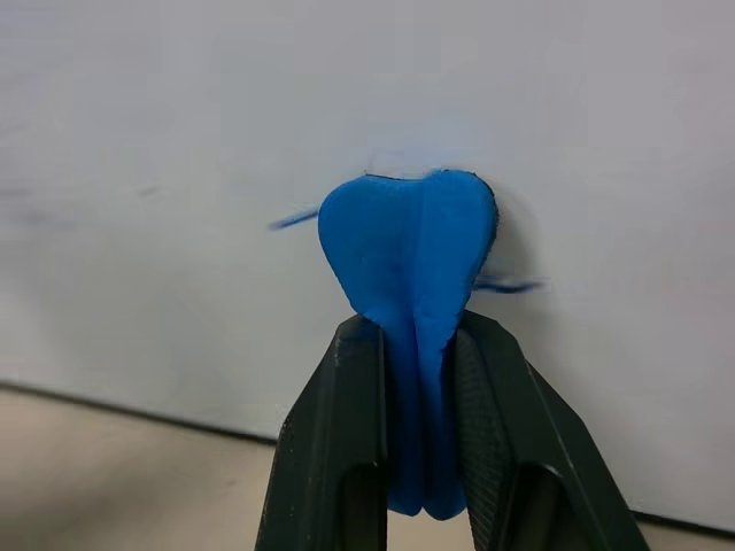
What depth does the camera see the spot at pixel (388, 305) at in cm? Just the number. 8.7
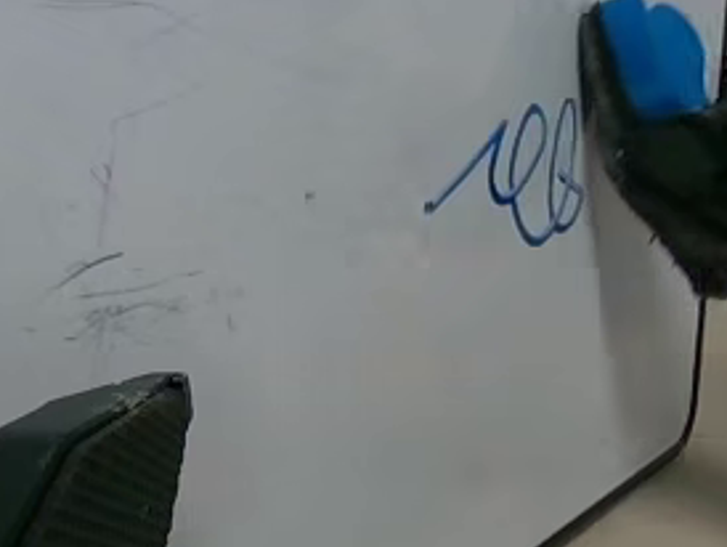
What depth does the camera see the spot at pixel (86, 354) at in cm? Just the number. 13.6
